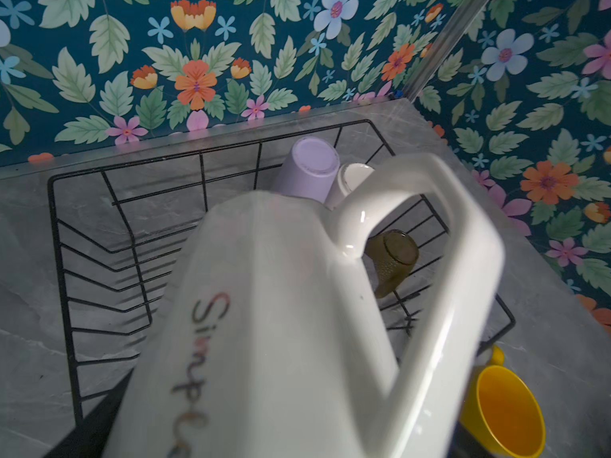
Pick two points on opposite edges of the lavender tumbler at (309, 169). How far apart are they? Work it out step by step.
Actual size ≈ 6.1 cm
Edges: (285, 159), (333, 180)
Apparent size = √((333 - 285)² + (180 - 159)²) = 52 px
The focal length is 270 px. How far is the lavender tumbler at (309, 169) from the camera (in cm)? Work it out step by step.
Distance from the camera = focal length × actual size / apparent size = 270 × 6.1 / 52 = 31.7 cm
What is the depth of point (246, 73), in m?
0.477
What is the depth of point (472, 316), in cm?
5.4
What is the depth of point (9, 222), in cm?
35.6
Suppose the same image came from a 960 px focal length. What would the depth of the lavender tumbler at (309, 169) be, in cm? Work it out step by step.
Distance from the camera = focal length × actual size / apparent size = 960 × 6.1 / 52 = 112.6 cm
